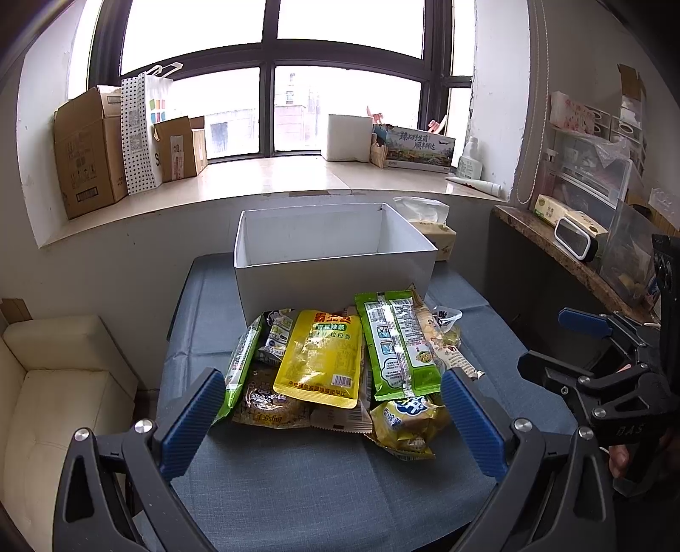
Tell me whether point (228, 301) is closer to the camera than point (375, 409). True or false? False
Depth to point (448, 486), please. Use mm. 208 millimeters
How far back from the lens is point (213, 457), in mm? 223 millimeters
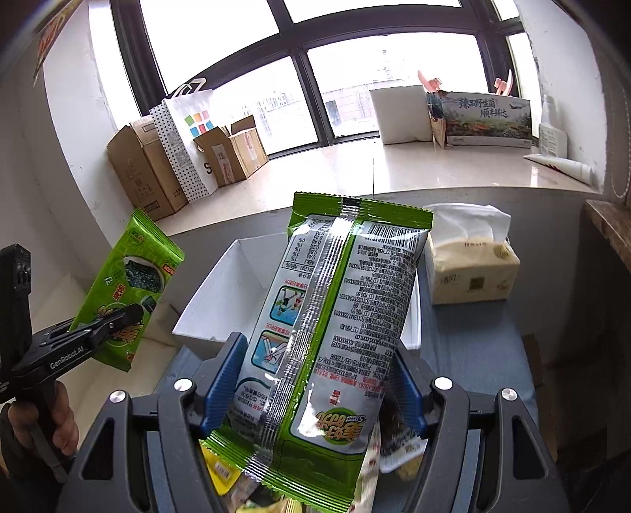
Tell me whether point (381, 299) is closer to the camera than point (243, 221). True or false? True
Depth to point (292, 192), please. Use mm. 497 millimeters
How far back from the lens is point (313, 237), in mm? 119 millimeters
